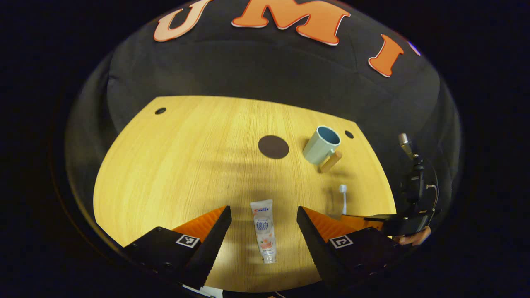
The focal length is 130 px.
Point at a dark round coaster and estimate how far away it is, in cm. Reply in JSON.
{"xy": [273, 146], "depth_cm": 42.8}
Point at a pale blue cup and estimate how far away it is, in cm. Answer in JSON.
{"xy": [321, 145], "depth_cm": 33.6}
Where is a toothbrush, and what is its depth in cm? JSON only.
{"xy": [343, 198], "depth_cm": 34.6}
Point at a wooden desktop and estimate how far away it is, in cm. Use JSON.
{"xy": [186, 165], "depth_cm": 32.4}
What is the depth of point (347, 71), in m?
0.387
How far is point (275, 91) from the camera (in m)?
0.537
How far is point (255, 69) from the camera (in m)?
0.443
